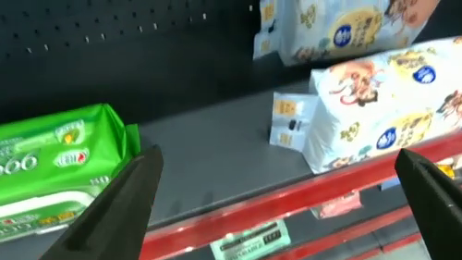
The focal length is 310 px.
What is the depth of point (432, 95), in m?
0.303
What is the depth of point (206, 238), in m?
0.347
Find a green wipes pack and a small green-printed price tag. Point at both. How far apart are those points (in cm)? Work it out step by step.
Green wipes pack: at (42, 162), depth ≈ 24.5 cm
Small green-printed price tag: at (245, 246), depth ≈ 69.7 cm
Difference across the image ≈ 23.1 cm
Depth difference = 69.7 - 24.5 = 45.2 cm
Straight-line distance = sqrt(difference across the image^2 + depth difference^2) = sqrt(23.1^2 + 45.2^2) = 50.8 cm
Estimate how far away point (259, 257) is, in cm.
71.1
